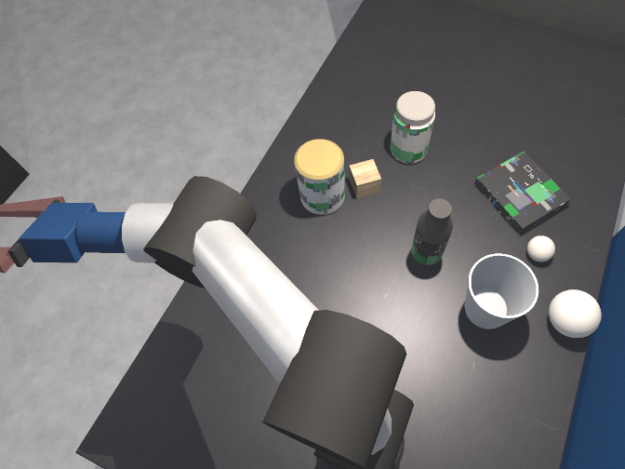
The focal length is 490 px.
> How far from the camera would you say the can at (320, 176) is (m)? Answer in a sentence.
The can at (320, 176) appears at a camera distance of 0.72 metres.
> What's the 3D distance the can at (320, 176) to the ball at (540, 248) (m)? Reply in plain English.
Straight-line distance, the can at (320, 176) to the ball at (540, 248): 0.34 metres.
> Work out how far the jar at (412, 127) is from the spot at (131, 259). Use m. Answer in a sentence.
Measured in 3D, the distance from the jar at (412, 127) to the spot at (131, 259) is 0.46 metres.
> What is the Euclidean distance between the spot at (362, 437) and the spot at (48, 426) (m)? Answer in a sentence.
Going straight from the spot at (362, 437) to the spot at (48, 426) covers 1.33 metres.
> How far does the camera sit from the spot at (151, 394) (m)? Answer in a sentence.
Relative to the camera, the spot at (151, 394) sits at a depth of 0.70 metres.
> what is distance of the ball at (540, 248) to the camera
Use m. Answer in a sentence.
The distance between the lens and the ball at (540, 248) is 0.72 metres.
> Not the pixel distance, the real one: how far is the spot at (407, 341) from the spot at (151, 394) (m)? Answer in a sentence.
In the real scene, the spot at (407, 341) and the spot at (151, 394) are separated by 0.37 metres, point to point.
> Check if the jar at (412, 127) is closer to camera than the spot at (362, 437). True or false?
False.
